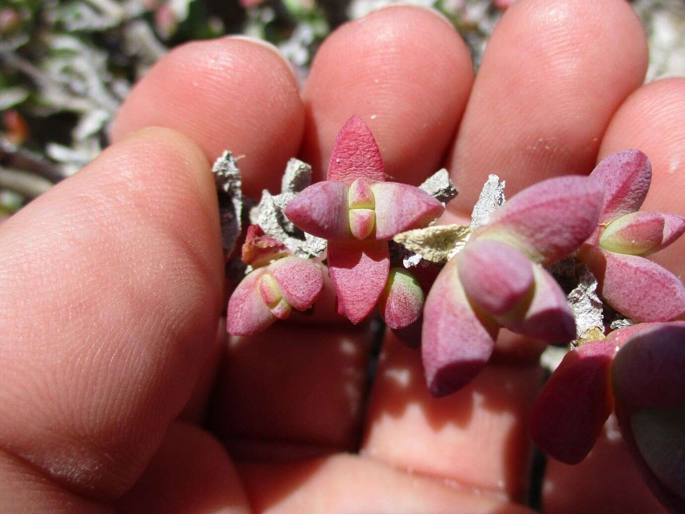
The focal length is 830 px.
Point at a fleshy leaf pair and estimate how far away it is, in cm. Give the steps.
Position in the image: (506, 280)
Edges: (429, 387), (587, 178)
Size in the image = √((587 - 429)² + (387 - 178)²) = 262 px
True size ≈ 2.0 cm
Depth = focal length · true size / size in the image = 830 · 2.0 / 262 = 6.3 cm
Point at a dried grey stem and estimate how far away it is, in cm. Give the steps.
Position in the image: (229, 199)
Edges: (226, 151), (230, 255)
Size in the image = √((230 - 226)² + (255 - 151)²) = 104 px
True size ≈ 1.2 cm
Depth = focal length · true size / size in the image = 830 · 1.2 / 104 = 9.6 cm
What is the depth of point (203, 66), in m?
0.098
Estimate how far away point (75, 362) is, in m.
0.077
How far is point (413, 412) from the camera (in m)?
0.116
